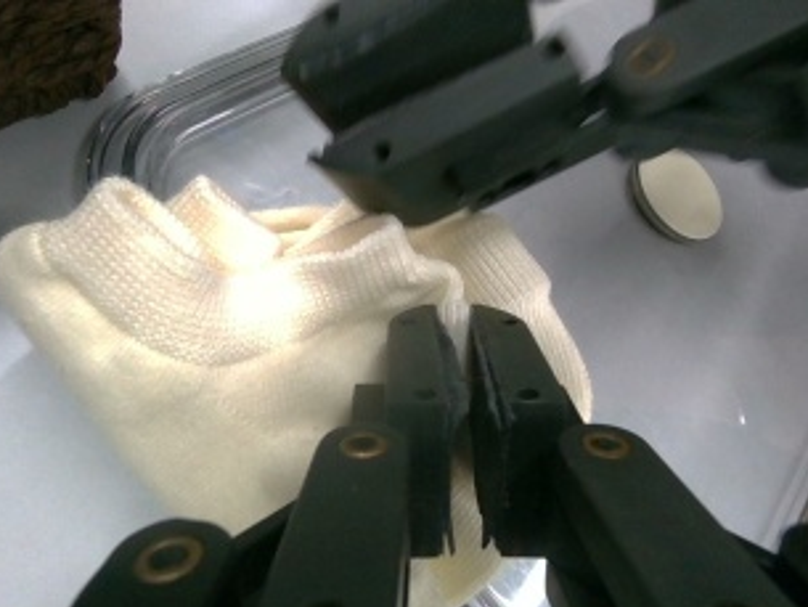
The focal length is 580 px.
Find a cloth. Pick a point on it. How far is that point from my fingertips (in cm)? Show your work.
Where the fingertips would meet: at (447, 356), depth ≈ 11.4 cm
Cloth: at (205, 311), depth ≈ 7.5 cm
Ahead = object depth − fingertip depth = 7.5 − 11.4 = -3.9 cm
Right of the fingertips ≈ -3.5 cm
Down from the fingertips ≈ -0.8 cm
Straight-line distance = √(ahead² + right² + down²) = √((-3.9)² + (-3.5)² + (-0.8)²) = 5.3 cm
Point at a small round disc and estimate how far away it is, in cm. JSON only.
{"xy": [676, 194], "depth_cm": 18.6}
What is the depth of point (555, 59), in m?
0.075
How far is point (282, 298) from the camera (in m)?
0.079
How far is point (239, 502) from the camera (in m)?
0.077
